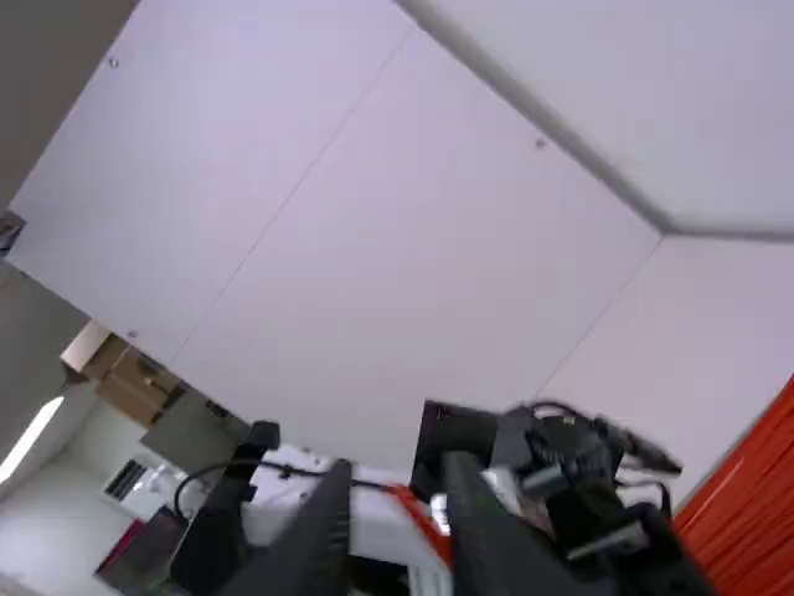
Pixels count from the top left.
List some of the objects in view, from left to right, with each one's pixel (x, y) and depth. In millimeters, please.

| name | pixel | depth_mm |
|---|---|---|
| fluorescent ceiling light | [46, 412] | 4176 |
| cardboard box | [134, 384] | 2612 |
| red curtain | [738, 527] | 471 |

